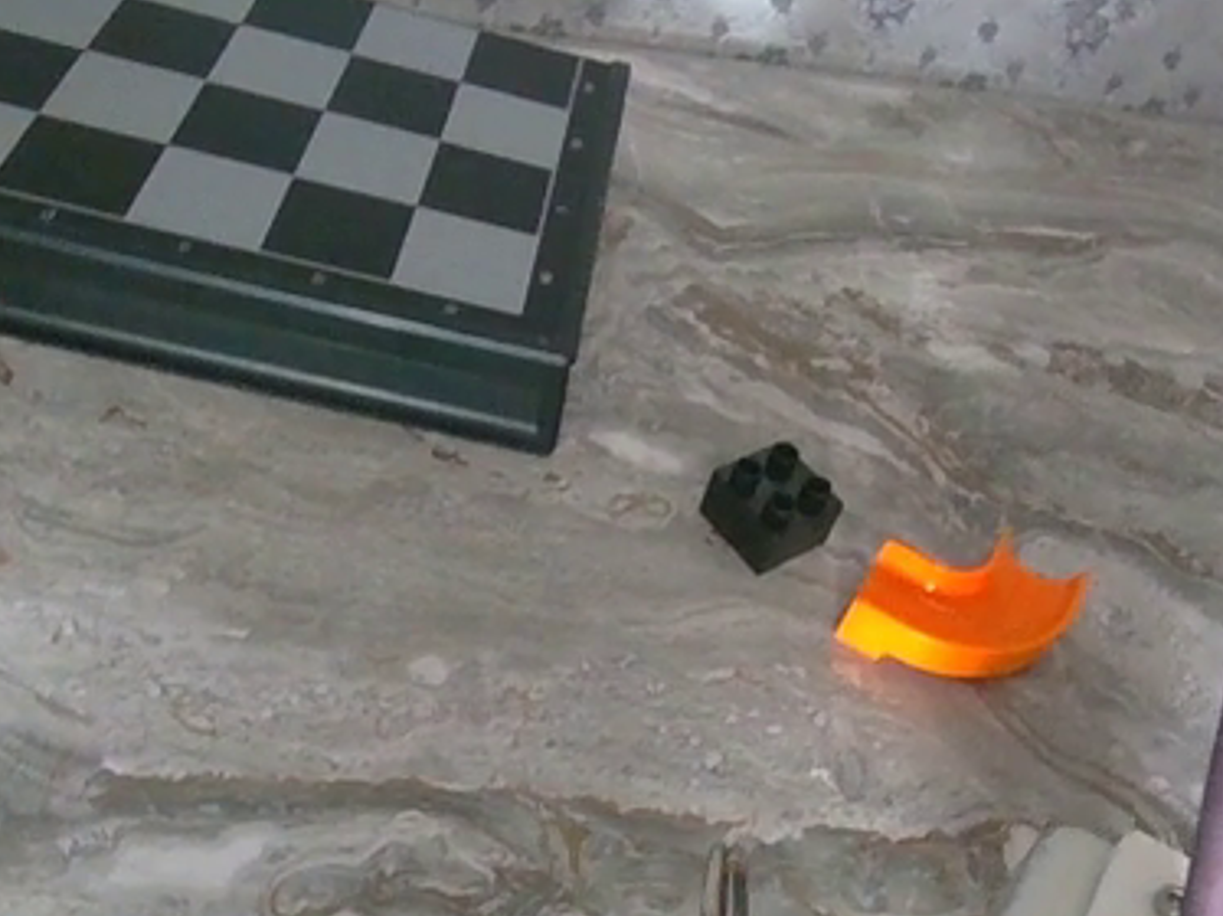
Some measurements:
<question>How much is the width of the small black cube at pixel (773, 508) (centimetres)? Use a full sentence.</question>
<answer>The small black cube at pixel (773, 508) measures 3.5 cm across.</answer>
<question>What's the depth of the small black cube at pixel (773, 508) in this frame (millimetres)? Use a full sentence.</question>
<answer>The distance from the camera to the small black cube at pixel (773, 508) is 395 mm.</answer>
